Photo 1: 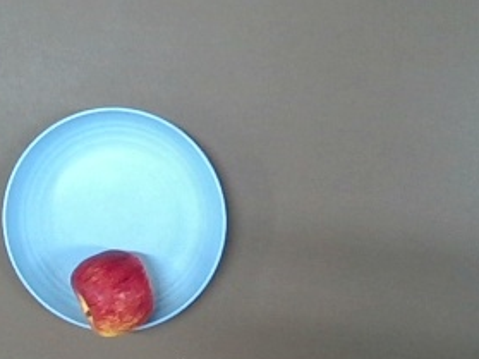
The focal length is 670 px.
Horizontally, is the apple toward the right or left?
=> left
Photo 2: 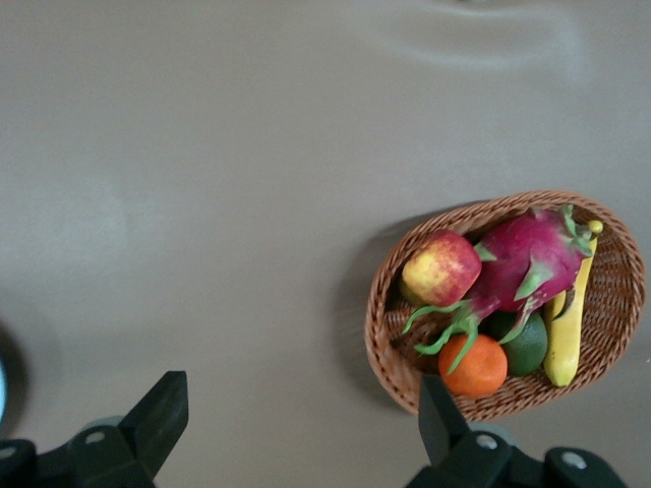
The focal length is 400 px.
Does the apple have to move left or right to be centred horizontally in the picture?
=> left
